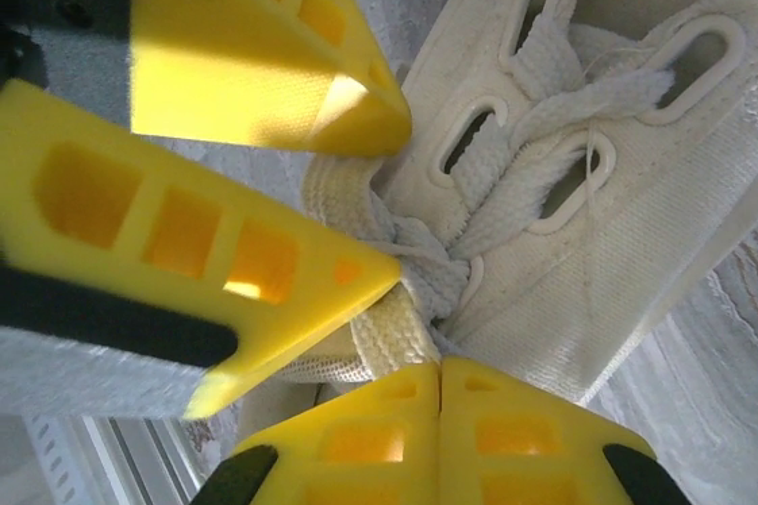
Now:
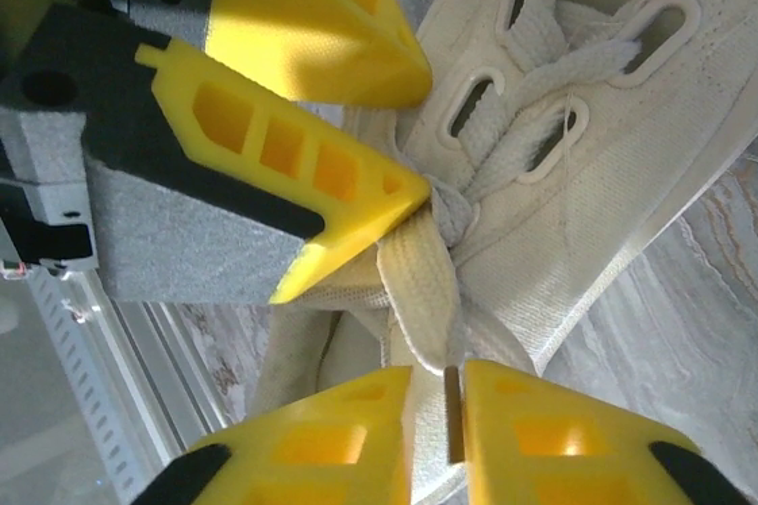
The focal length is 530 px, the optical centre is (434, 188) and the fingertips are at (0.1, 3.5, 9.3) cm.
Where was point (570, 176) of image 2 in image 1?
[596, 228]
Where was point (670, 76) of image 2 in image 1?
[710, 112]
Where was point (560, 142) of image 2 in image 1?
[581, 186]
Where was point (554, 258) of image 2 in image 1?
[575, 321]
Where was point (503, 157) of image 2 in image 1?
[509, 201]
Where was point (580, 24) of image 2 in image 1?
[602, 51]
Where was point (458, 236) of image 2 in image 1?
[453, 304]
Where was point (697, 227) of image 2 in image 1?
[725, 276]
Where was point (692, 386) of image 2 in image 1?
[723, 455]
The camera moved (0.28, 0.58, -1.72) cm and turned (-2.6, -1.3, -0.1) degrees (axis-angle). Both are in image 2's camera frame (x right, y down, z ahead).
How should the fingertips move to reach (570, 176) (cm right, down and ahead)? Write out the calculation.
In image 1: (596, 228)
Lens distortion: small
Without the rotation = (596, 228) rotated by (2.6, 1.3, 0.1) degrees = (609, 204)
Disparity in x = 609 - 570 = 39 px
Pixels from centre = 609 - 434 = 175 px
Depth = (focal length * move right - pixels from centre * move ahead) / disparity = (530 * 0.28 - 175 * (-1.72)) / 39 = (148.4 - (-301)) / 39 = 449.4 / 39 = 11.5 cm
Right of the camera = (x - centre x) * depth / focal length = (570 - 434) * 11.5 / 530 = 3.0 cm
Down from the camera = (y - centre y) * depth / focal length = (176 - 188) * 11.5 / 530 = -0.3 cm
Offset = (right, down, depth) - fingertips = (3.0, -0.3, 11.5) - (0.1, 3.5, 9.3) = (2.9, -3.8, 2.2) cm
Would closing now pinch that exact spot? no
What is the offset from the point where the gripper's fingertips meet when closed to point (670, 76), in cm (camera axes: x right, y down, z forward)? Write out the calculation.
In image 1: (710, 112)
Lens distortion: small
Without the rotation = (710, 112) rotated by (2.6, 1.3, 0.1) degrees = (728, 87)
Disparity in x = 728 - 670 = 58 px
Pixels from centre = 728 - 434 = 294 px
Depth = (focal length * move right - pixels from centre * move ahead) / disparity = (530 * 0.28 - 294 * (-1.72)) / 58 = (148.4 - (-505.68)) / 58 = 654.08 / 58 = 11.3 cm
Right of the camera = (x - centre x) * depth / focal length = (670 - 434) * 11.3 / 530 = 5.0 cm
Down from the camera = (y - centre y) * depth / focal length = (76 - 188) * 11.3 / 530 = -2.4 cm
Offset = (right, down, depth) - fingertips = (5.0, -2.4, 11.3) - (0.1, 3.5, 9.3) = (4.9, -5.9, 2.0) cm
Would closing now pinch that exact spot? no
